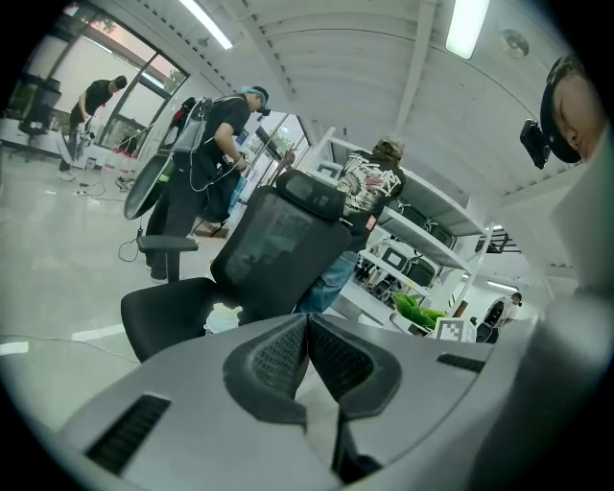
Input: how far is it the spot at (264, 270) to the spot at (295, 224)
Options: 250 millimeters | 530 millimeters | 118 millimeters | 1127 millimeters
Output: 250 millimeters
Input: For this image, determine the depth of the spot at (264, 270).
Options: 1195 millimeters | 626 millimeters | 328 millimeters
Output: 626 millimeters
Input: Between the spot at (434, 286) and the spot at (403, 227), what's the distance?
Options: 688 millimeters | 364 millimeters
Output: 688 millimeters
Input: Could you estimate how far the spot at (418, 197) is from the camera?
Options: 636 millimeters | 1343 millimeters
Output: 1343 millimeters
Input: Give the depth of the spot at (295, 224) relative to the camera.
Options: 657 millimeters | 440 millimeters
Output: 657 millimeters
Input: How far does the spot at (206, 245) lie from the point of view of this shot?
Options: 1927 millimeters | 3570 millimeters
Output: 1927 millimeters
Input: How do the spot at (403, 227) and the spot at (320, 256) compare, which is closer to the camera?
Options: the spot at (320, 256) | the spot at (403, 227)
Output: the spot at (320, 256)
